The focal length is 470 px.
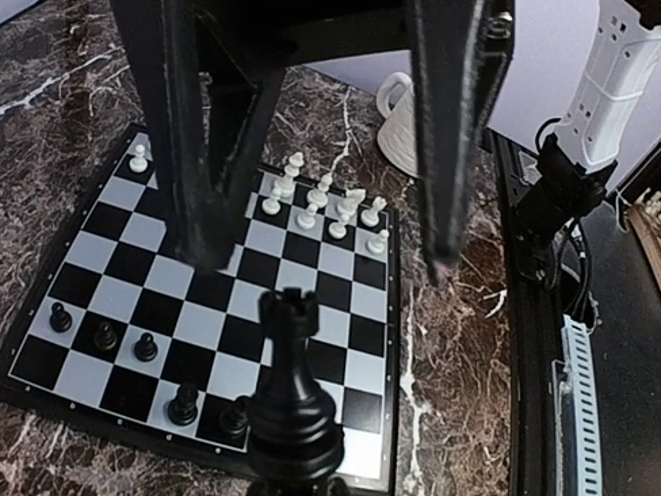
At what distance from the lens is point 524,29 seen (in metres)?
0.59

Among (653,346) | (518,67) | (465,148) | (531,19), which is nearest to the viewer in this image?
(465,148)

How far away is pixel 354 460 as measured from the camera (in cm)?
29.3

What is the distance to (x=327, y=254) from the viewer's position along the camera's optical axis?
396 mm

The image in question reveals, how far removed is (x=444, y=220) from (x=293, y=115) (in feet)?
1.60

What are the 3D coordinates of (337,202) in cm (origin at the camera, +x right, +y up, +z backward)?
(0.7, 4.3, -44.2)

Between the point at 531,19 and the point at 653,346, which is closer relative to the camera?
the point at 653,346

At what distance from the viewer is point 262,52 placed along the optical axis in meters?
0.13

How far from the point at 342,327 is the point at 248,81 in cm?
25.8

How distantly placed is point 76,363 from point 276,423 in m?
0.24

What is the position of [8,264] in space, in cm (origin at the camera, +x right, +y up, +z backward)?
(-24.2, -1.3, -29.3)

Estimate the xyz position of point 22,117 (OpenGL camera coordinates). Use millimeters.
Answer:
(-306, 133, -382)

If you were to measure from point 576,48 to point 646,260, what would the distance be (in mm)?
370

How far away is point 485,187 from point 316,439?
56.8 cm

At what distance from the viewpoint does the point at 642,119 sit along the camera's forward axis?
640 mm

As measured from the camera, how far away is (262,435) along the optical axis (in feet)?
0.27

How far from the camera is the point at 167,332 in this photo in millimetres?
299

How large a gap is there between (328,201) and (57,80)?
0.33 metres

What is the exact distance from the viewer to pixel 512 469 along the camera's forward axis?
350 millimetres

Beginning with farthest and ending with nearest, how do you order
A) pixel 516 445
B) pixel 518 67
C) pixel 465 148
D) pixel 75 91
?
pixel 518 67 > pixel 75 91 > pixel 516 445 > pixel 465 148

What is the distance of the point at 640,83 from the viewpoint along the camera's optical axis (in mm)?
338

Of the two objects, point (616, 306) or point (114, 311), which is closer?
point (114, 311)
